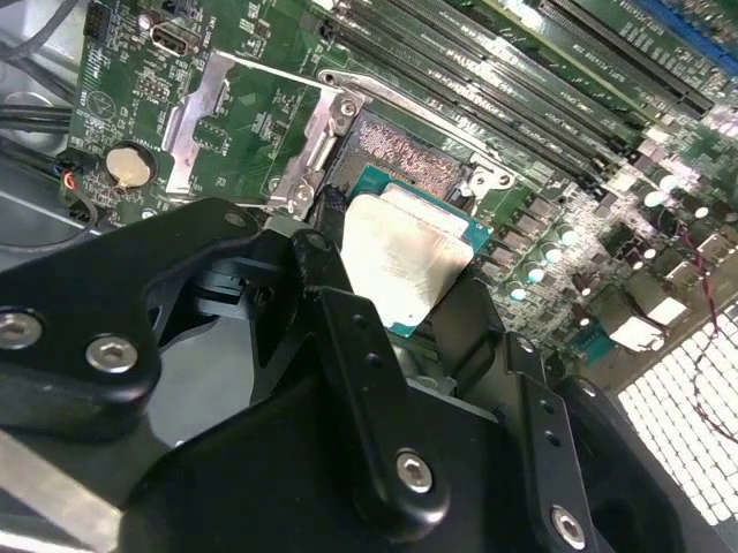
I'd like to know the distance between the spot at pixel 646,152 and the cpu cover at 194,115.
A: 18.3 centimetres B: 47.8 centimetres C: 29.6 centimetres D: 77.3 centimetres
A
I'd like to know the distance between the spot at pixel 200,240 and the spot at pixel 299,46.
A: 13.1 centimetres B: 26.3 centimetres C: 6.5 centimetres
A
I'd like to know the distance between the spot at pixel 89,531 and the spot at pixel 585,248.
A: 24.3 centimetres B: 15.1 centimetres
A
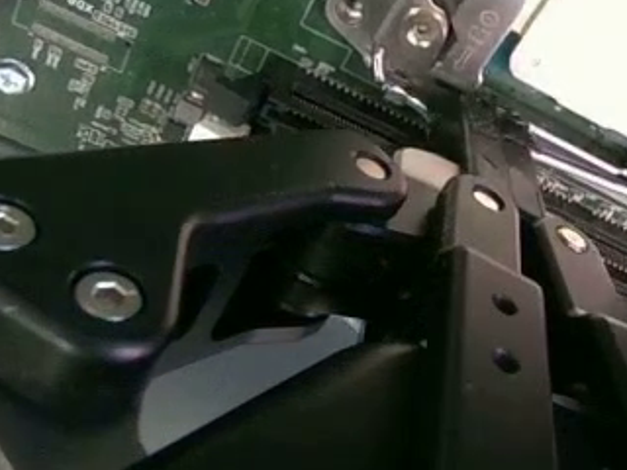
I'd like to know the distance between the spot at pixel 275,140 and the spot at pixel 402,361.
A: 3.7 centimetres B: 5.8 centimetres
A
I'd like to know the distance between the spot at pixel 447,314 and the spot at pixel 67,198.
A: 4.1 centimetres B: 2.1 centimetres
A
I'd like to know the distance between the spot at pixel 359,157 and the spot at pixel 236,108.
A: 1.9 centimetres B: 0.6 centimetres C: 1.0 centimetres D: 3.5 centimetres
D
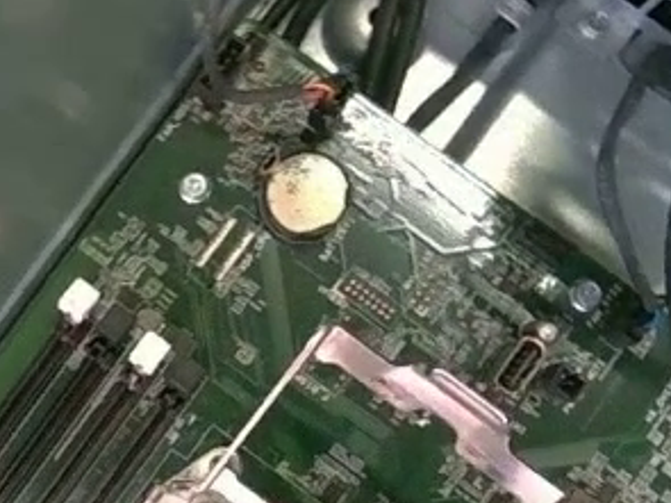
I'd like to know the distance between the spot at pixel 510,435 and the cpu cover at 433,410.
2.0 centimetres
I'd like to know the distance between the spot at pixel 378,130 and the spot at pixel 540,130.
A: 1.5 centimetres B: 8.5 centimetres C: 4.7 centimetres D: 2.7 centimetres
C
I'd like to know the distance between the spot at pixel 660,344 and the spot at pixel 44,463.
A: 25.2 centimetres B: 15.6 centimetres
B
